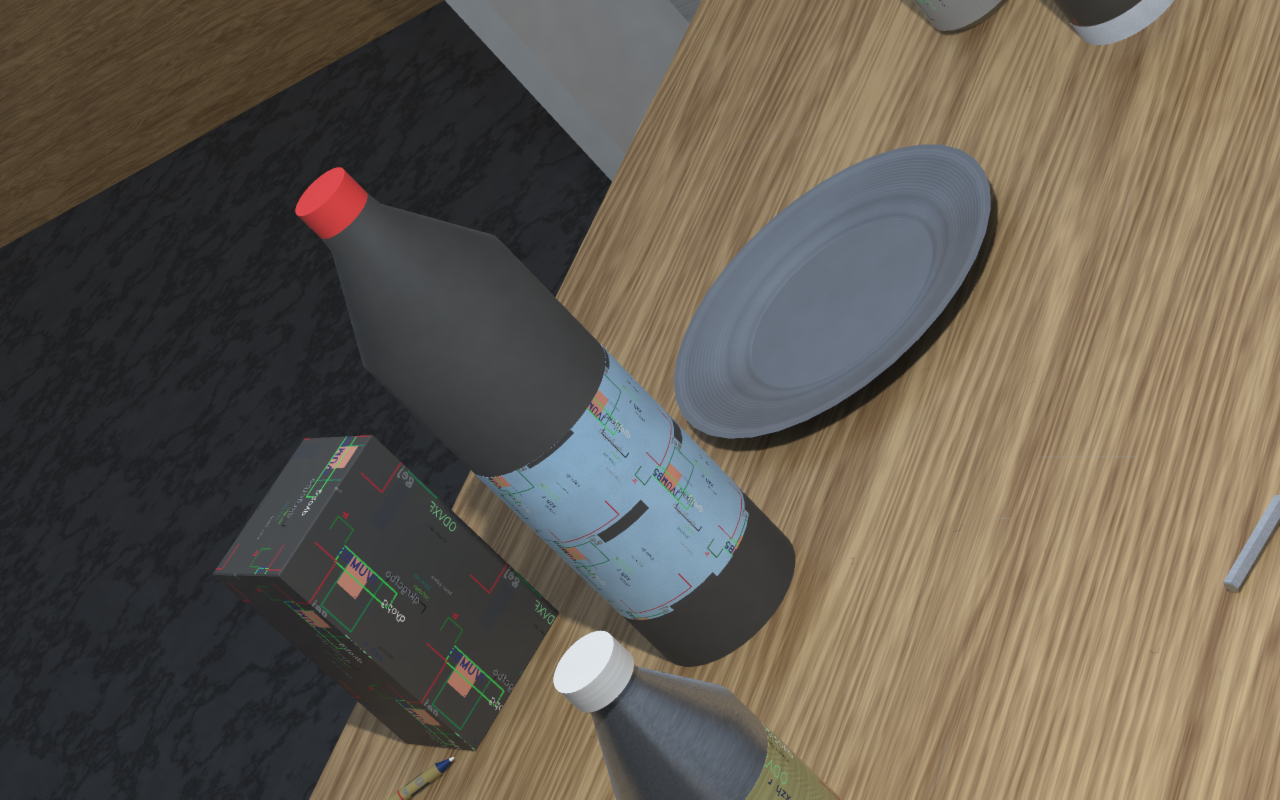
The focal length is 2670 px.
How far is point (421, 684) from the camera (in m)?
1.408
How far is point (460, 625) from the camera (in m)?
1.425
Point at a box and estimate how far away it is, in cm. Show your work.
Position in the image: (388, 592)
Opposite edges: (271, 487), (509, 694)
Size in the image = √((509 − 271)² + (694 − 487)²) = 315 px
Actual size ≈ 17.0 cm
Distance from the camera = focal length × actual size ÷ size in the image = 2670 × 17.0 ÷ 315 = 144.1 cm
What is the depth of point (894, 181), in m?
1.521
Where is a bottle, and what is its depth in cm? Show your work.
Position in the image: (553, 424)
Opposite edges: (312, 183), (758, 629)
Size in the image = √((758 − 312)² + (629 − 183)²) = 631 px
Actual size ≈ 31.7 cm
Distance from the camera = focal length × actual size ÷ size in the image = 2670 × 31.7 ÷ 631 = 134.1 cm
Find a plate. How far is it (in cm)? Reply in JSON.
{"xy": [832, 291], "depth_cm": 150.0}
